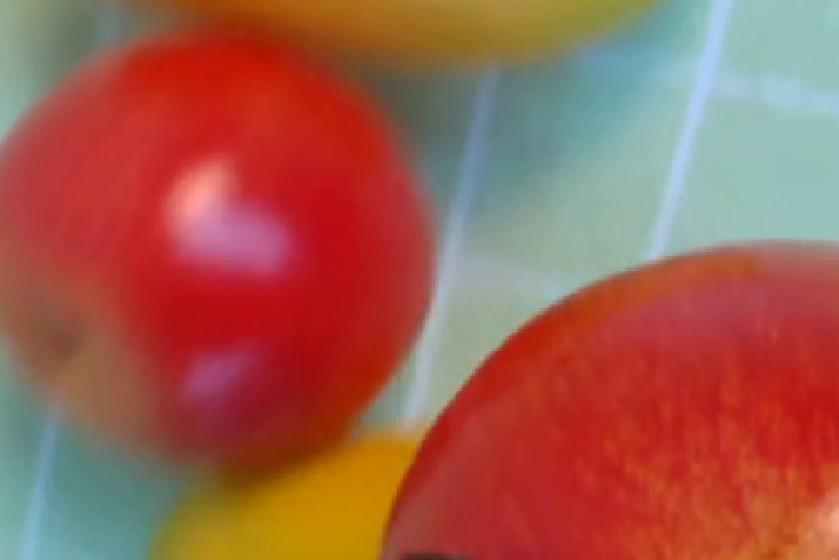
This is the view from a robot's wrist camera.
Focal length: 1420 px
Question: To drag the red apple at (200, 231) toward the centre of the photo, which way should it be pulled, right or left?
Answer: Right.

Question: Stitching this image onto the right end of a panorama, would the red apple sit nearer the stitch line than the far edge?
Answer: Yes.

